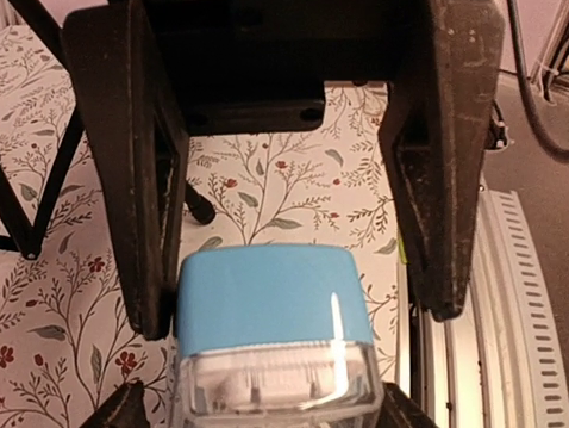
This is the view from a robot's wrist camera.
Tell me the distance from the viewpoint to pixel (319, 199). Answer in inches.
approx. 14.7 in

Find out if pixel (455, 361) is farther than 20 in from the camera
no

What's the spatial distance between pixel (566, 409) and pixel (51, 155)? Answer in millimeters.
approx. 537 mm

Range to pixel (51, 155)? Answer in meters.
approx. 0.377 m

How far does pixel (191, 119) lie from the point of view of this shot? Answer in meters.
approx. 0.135 m

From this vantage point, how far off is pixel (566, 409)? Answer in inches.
approx. 9.8 in

